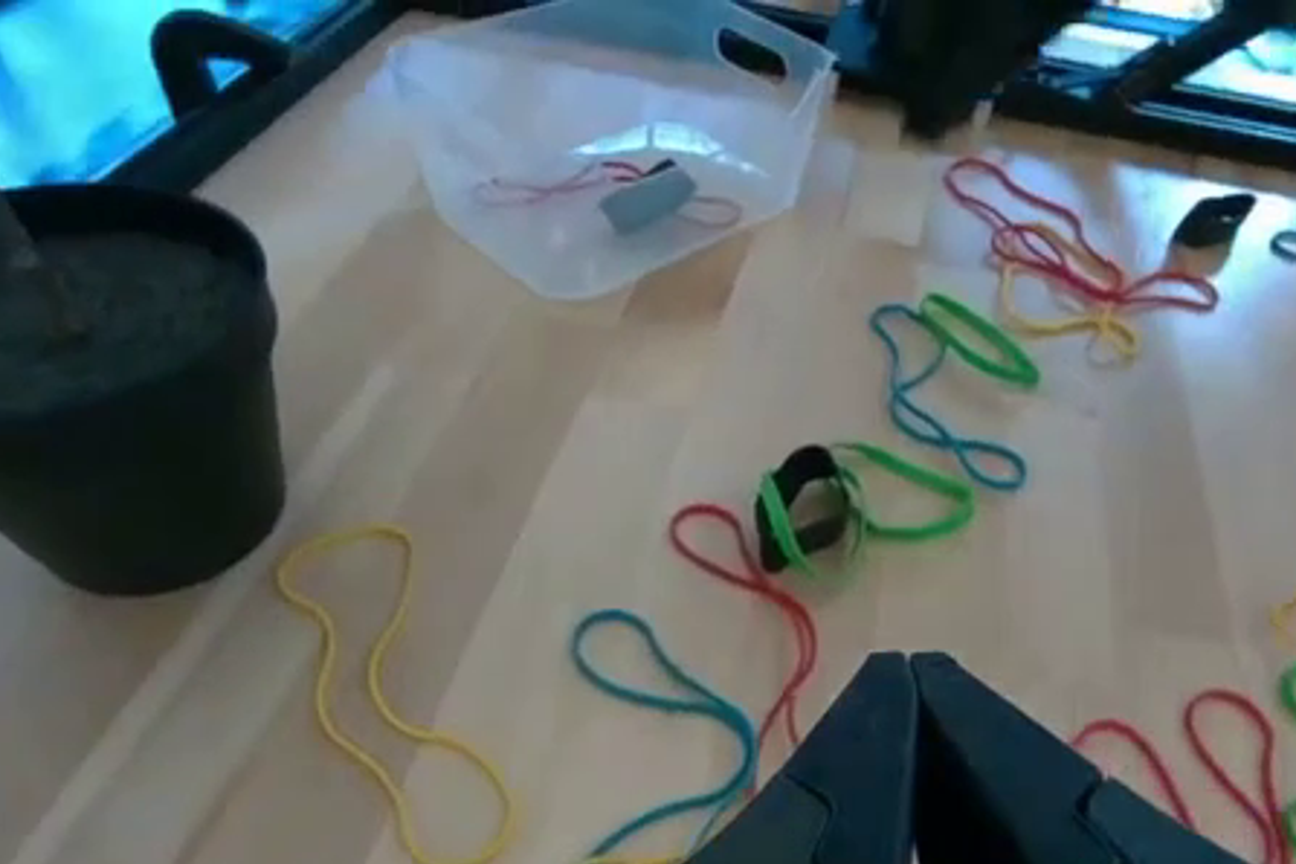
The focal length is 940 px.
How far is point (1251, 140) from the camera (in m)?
0.65
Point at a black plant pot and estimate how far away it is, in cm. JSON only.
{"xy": [97, 436], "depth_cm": 25.6}
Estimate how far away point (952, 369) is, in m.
0.46
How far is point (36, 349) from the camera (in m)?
0.28
